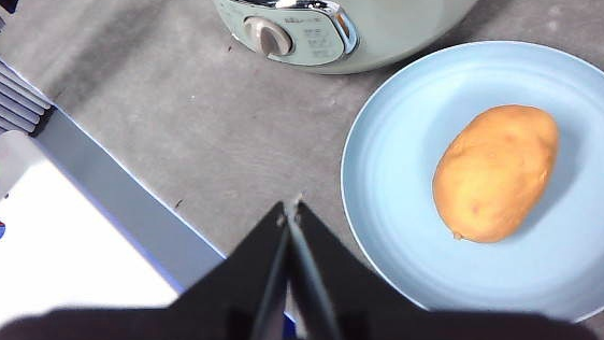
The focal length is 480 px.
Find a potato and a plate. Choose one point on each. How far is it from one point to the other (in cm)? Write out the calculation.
Potato: at (492, 174), depth ~ 28.5 cm
Plate: at (559, 269), depth ~ 30.2 cm
Offset across the image ~ 7.7 cm
Depth offset = 30.2 - 28.5 = 1.7 cm
Total distance = sqrt(offset across the image**2 + depth offset**2) = sqrt(7.7**2 + 1.7**2) = 7.9 cm
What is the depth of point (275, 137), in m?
0.422
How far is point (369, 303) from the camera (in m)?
0.081
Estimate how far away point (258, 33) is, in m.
0.357
